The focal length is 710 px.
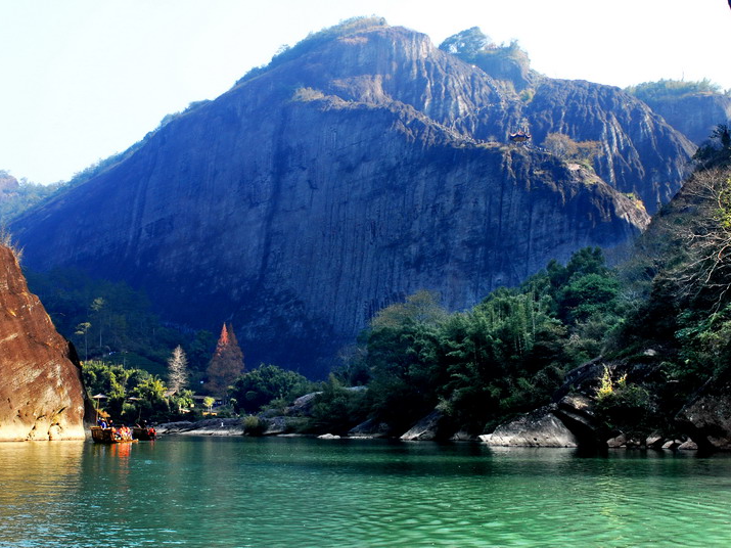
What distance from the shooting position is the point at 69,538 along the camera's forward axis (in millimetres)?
9636

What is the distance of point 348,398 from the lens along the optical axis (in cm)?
5477

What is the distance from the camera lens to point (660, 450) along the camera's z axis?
2599cm

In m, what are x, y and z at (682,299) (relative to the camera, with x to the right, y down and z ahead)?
(12.80, 1.01, 29.07)

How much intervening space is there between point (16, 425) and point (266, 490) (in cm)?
2621

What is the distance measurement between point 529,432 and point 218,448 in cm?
1564

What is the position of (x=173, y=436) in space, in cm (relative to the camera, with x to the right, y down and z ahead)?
(-1683, 1419, 6235)

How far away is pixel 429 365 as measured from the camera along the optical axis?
45316 mm

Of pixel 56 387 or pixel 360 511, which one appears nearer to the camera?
pixel 360 511

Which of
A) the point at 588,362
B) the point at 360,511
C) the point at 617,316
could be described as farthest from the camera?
the point at 617,316

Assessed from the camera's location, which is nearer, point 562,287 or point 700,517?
point 700,517

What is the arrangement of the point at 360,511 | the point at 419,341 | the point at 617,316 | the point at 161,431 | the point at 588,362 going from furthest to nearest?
1. the point at 161,431
2. the point at 419,341
3. the point at 617,316
4. the point at 588,362
5. the point at 360,511

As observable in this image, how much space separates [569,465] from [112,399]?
56.4 metres

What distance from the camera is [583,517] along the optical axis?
1093cm

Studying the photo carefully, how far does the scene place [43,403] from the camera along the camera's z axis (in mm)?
39081

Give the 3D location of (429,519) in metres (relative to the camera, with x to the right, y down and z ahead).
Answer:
(0.98, 3.76, 10.94)

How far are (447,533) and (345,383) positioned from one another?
193 ft

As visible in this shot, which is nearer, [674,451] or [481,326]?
[674,451]

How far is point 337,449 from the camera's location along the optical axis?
1329 inches

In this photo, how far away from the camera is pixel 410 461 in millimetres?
23431

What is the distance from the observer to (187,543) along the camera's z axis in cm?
920

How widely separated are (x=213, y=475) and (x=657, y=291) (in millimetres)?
20507

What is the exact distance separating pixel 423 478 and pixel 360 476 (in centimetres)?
184
